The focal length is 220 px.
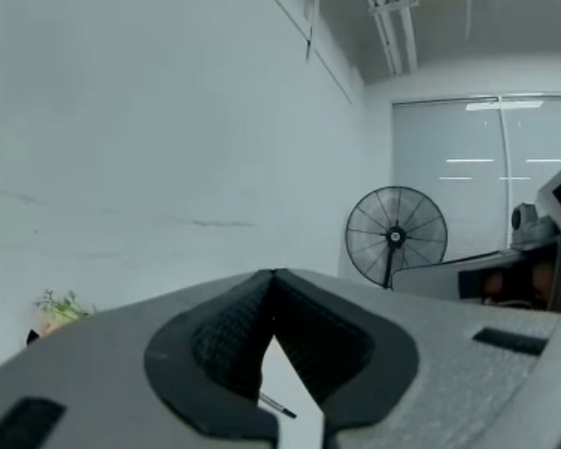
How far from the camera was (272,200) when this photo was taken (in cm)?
102.6

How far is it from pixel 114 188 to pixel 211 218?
13.16 inches

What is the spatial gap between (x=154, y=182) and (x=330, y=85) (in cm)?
144.9

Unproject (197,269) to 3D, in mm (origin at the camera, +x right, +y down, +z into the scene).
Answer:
(-272, 157, 745)

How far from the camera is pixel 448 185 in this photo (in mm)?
1875

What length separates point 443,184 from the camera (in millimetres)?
1897

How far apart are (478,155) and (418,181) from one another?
2.107 feet

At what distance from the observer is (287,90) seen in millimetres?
998

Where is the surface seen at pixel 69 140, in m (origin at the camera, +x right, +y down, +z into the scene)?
(-0.478, -0.155, 0.364)

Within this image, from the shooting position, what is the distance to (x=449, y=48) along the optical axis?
1692mm

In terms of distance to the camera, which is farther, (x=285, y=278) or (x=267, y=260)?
(x=267, y=260)

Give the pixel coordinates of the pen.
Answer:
(275, 404)

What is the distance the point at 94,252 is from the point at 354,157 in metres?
2.006

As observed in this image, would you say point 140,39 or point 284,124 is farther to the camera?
point 284,124

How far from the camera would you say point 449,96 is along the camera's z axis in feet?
5.833

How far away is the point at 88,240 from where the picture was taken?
45.3 centimetres

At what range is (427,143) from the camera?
196.4cm

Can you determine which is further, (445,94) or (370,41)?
(370,41)
